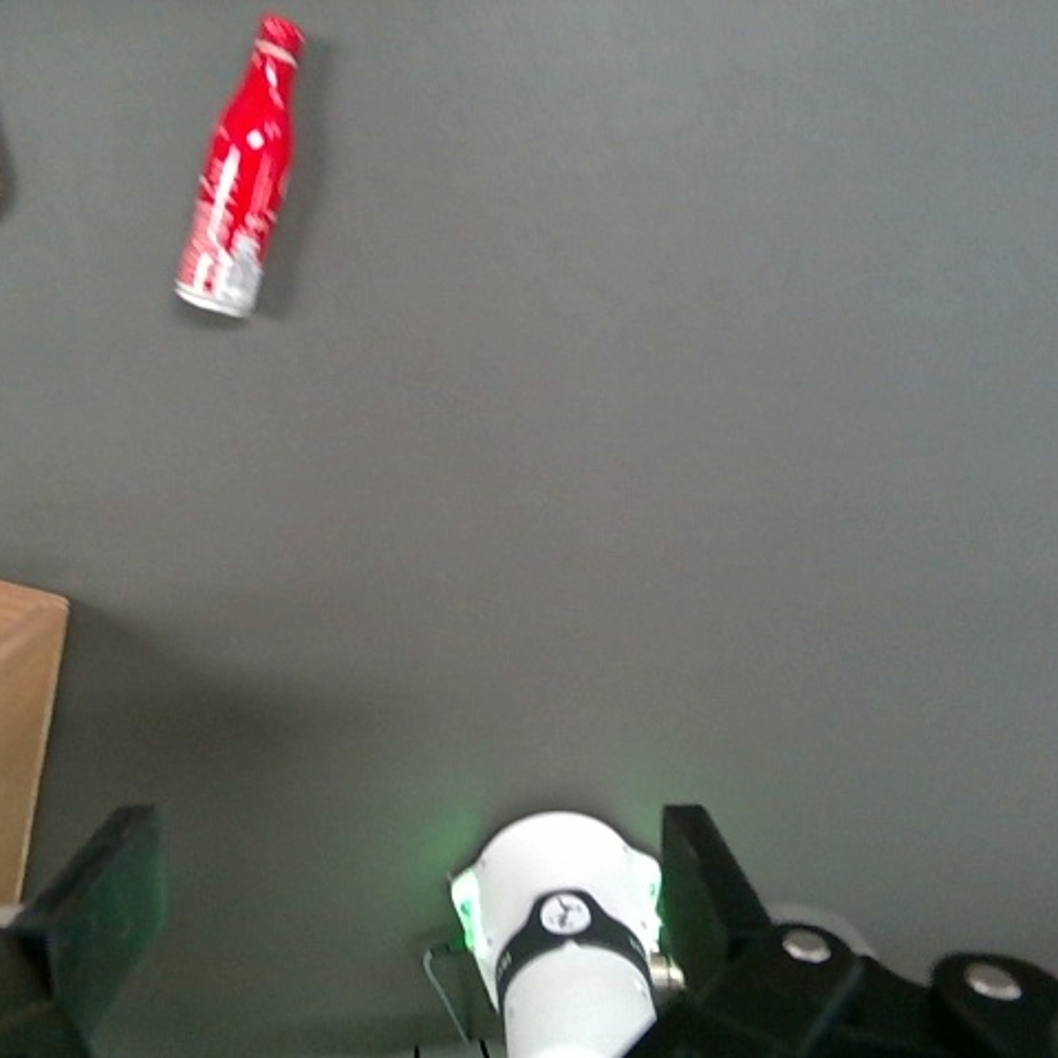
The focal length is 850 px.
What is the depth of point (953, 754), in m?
0.745
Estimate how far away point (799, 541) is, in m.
0.681
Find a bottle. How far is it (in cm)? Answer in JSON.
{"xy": [252, 144], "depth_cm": 54.3}
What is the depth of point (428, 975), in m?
0.789
